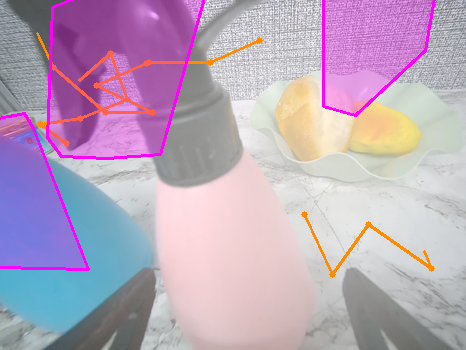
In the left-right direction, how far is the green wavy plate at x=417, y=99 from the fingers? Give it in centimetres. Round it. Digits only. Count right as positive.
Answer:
21
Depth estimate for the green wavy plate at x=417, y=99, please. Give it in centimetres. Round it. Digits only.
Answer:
25
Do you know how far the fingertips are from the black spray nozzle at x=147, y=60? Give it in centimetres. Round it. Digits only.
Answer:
9
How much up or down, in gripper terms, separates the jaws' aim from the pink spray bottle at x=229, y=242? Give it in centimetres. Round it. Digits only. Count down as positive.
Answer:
-3
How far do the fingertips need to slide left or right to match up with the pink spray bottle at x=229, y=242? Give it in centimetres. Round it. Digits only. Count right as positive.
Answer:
-1
